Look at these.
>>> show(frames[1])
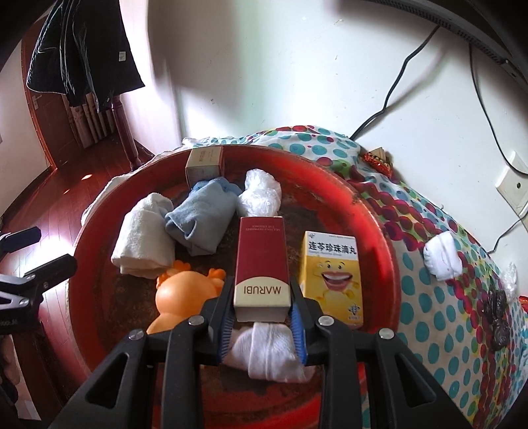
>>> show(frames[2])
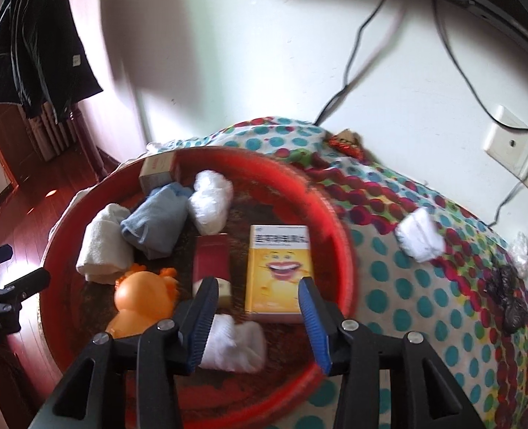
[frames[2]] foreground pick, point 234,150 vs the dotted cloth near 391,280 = dotted cloth near 391,280
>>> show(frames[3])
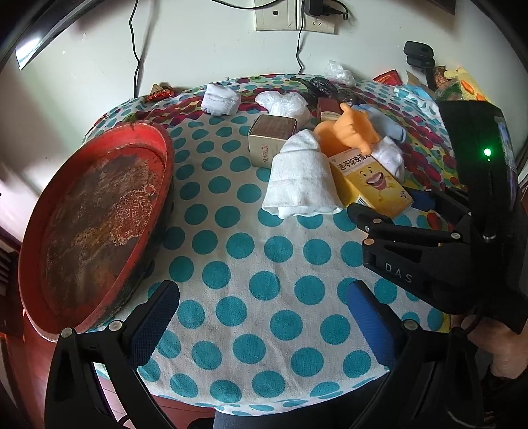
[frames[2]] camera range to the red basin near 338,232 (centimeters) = 20.3
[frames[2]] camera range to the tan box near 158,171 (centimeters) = 24.5
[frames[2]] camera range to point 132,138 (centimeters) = 90.5
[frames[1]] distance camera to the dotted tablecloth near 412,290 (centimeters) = 17.7
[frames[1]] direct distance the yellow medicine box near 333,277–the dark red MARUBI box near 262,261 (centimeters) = 7.7
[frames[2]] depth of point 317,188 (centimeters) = 24.0
